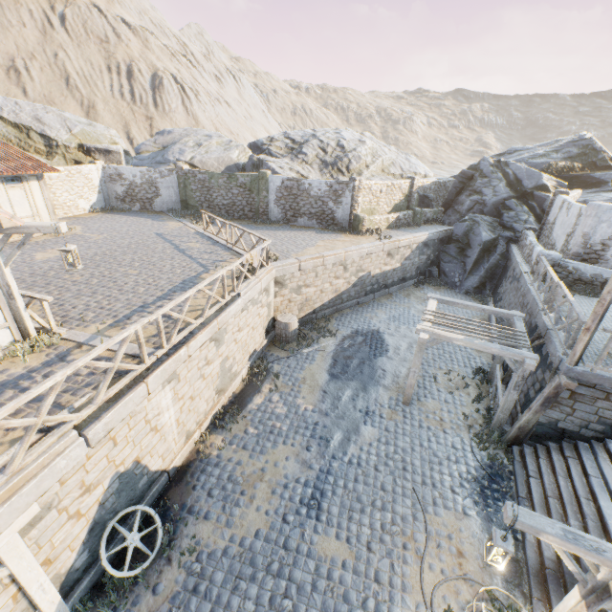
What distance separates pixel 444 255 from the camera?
21.2 meters

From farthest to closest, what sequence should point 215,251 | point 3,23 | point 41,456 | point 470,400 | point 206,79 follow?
point 206,79, point 3,23, point 215,251, point 470,400, point 41,456

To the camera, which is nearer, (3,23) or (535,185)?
(535,185)

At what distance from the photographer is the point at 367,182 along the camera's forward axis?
63.5 ft

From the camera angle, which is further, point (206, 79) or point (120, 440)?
point (206, 79)

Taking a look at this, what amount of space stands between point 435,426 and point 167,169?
22691 mm

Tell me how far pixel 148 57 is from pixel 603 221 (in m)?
60.6

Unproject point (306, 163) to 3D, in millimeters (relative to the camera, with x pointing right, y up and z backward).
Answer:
(40, 11826, -25484)

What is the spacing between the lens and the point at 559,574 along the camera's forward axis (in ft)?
20.5

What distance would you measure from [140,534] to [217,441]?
288cm

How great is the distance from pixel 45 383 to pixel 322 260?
11.6 meters

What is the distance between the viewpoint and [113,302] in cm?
964

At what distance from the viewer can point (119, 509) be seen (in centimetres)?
650

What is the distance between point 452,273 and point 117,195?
24581 mm

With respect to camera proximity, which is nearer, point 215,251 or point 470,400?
point 470,400

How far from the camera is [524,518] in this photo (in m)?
4.66

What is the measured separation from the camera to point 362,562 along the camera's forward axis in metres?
6.57

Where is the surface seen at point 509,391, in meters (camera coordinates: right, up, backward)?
(5.96, -2.51, -8.98)

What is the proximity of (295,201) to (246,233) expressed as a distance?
4393 millimetres

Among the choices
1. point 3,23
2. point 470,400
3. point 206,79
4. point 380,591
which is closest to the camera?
point 380,591

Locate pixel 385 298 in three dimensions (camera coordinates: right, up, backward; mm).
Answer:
(4872, 438, -18672)

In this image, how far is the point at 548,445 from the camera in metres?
8.72

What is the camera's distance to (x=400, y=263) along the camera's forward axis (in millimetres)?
19141
